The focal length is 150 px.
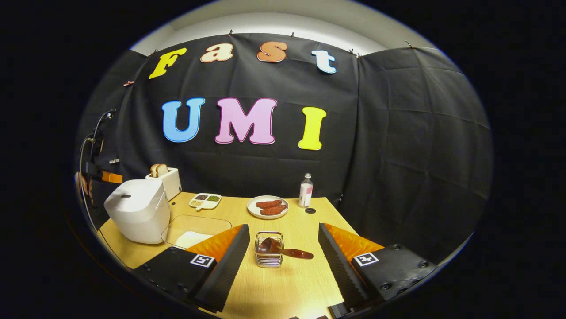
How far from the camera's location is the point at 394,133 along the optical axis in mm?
688

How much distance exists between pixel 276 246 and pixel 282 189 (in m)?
0.61

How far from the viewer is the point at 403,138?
2.042 ft

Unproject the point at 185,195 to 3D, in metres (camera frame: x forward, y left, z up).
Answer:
(0.694, 0.593, -0.222)

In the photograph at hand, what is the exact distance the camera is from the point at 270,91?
788 millimetres

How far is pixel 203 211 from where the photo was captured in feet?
1.88

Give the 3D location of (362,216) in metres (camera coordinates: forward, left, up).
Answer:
(0.839, -0.563, -0.433)

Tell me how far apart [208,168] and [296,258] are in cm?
74.6

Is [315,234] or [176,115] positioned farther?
[176,115]

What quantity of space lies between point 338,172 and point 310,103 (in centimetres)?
60.9

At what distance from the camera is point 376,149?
826mm

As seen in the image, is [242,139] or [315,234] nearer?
[315,234]

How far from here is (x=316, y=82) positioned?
2.822 ft

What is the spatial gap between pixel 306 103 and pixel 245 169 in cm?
62.6

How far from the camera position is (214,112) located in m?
0.73

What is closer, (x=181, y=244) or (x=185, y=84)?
(x=181, y=244)

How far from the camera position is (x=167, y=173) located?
0.59 m

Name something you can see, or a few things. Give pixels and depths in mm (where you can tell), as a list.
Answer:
- worktop (292, 283)
- toaster (168, 180): 580 mm
- bottle (305, 190): 682 mm
